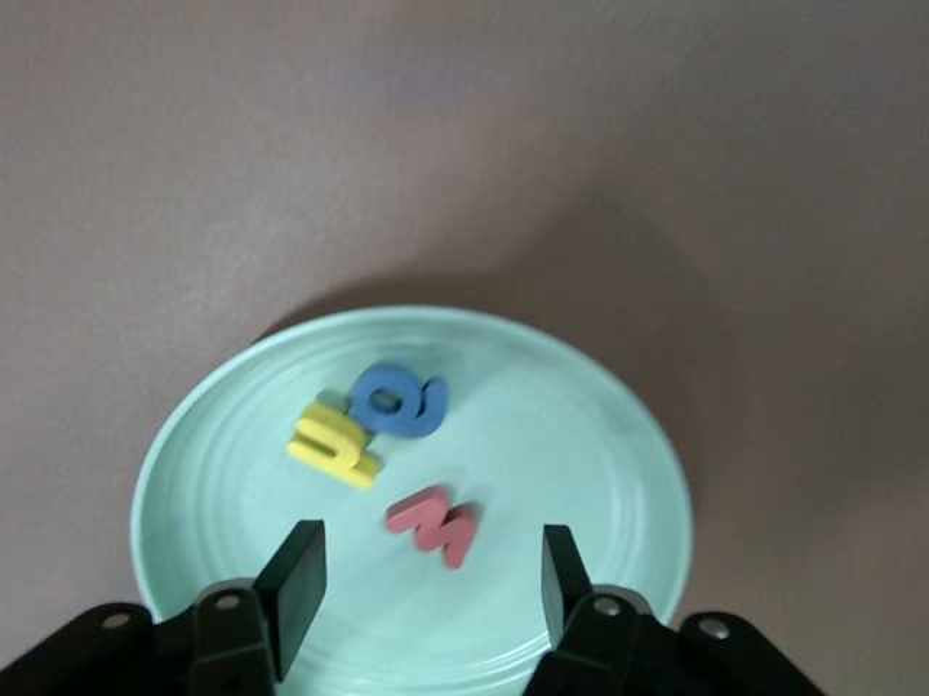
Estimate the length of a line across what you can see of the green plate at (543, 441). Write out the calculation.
Actual span ≈ 18.9 cm
Edge pixels: (133, 503), (688, 498)
Apparent span = √((688 − 133)² + (503 − 498)²) = 555 px
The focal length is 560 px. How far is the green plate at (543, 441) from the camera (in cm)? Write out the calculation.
Distance from the camera = focal length × actual span / apparent span = 560 × 18.9 / 555 = 19.1 cm
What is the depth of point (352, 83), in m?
0.170
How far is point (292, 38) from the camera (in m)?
0.166
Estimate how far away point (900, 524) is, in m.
0.233
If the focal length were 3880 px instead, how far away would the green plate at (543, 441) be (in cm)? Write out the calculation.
Distance from the camera = focal length × actual span / apparent span = 3880 × 18.9 / 555 = 132.1 cm
